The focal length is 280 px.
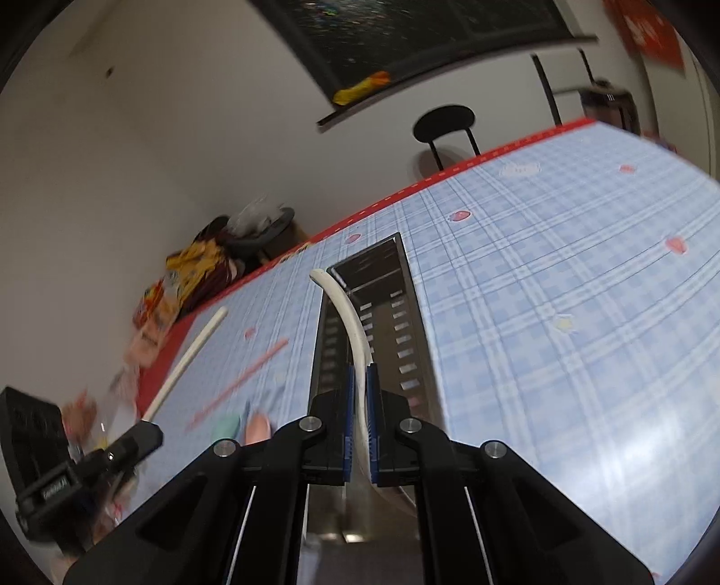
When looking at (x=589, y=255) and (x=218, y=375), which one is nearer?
(x=589, y=255)

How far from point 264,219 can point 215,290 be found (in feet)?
1.185

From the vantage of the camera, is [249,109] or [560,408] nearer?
[560,408]

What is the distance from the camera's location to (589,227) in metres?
0.195

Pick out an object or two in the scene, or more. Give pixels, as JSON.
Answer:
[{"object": "cream spoon", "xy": [346, 315]}, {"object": "chopstick", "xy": [189, 355]}]

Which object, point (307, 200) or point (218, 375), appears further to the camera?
point (307, 200)

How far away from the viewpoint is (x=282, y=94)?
2.958 feet

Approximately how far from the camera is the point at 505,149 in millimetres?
392

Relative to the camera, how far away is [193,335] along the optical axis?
0.580 m

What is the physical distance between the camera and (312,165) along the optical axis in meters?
1.114

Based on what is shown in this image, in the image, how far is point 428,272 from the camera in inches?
11.34

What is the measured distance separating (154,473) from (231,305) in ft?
1.260

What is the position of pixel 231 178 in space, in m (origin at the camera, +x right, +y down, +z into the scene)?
(-0.603, -0.578, 1.137)

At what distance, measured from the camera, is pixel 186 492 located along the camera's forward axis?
0.046 metres

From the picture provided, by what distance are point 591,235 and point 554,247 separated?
0.045m

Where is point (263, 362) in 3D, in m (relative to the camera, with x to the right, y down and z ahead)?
(-0.124, 0.082, 0.339)

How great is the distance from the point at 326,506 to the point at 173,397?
1.442ft

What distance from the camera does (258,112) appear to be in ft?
3.103
